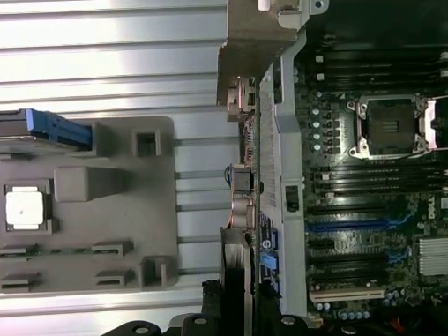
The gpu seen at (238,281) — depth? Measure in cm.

It's 13.6 centimeters away.

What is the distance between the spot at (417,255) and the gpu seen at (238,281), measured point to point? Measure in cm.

Straight line: 36.8 centimeters.

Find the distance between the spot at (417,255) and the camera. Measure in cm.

41.6 centimeters.

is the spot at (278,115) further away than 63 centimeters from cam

no

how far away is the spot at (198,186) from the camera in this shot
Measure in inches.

I'd estimate 16.9 inches.

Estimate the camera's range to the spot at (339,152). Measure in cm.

I'd estimate 41.3 centimeters.

